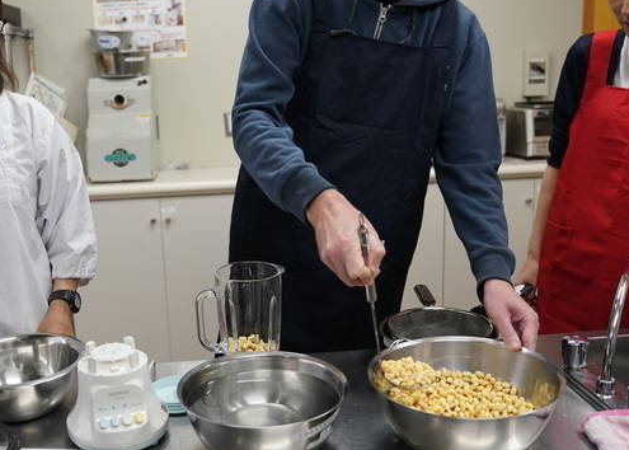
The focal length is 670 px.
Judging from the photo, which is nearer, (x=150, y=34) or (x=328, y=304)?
(x=328, y=304)

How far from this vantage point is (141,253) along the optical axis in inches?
116

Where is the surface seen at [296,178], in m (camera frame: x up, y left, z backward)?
(0.08, 0.03, -1.13)

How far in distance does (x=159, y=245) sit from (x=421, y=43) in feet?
5.98

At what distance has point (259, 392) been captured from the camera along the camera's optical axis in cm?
109

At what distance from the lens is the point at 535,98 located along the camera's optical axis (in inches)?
141

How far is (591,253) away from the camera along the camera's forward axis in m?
1.73

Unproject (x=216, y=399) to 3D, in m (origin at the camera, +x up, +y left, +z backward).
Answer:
(-0.28, 0.16, -1.07)

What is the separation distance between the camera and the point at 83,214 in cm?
158

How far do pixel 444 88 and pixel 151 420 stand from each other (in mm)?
927

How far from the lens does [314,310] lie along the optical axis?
156cm

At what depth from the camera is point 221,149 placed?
11.3 feet

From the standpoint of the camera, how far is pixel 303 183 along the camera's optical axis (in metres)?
1.12

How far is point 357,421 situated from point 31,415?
1.76 feet

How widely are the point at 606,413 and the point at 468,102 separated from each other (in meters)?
0.72

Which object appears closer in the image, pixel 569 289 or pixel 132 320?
pixel 569 289

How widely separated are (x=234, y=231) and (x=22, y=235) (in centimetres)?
49

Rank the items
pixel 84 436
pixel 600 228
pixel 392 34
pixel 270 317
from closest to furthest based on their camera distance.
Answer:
pixel 84 436, pixel 270 317, pixel 392 34, pixel 600 228

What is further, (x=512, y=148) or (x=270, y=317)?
(x=512, y=148)

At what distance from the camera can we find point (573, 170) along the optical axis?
1787 mm

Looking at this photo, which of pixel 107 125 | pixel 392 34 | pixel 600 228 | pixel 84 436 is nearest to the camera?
pixel 84 436

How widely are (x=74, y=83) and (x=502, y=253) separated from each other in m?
2.59

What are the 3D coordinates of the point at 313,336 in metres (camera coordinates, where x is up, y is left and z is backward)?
(-0.26, 0.00, -1.57)
